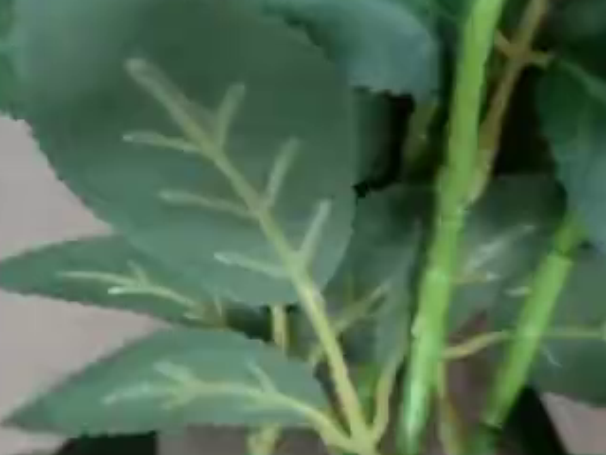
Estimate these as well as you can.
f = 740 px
Please tell me the depth of the stems at column 430, row 336 as seen from the camera. (in millimeters) Format: JSON
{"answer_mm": 119}
Give me the depth of pixel column 582, row 275. (in millimeters) Format: JSON
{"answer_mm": 117}
Give the depth of pixel column 381, row 154 relative to the camera. (in millimeters) Format: JSON
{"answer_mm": 112}
Along the viewing direction, how far away is pixel column 538, row 156 (millimeters)? Format: JSON
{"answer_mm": 123}
What's the depth to pixel column 525, row 69 (millimeters)? Format: JSON
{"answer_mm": 112}
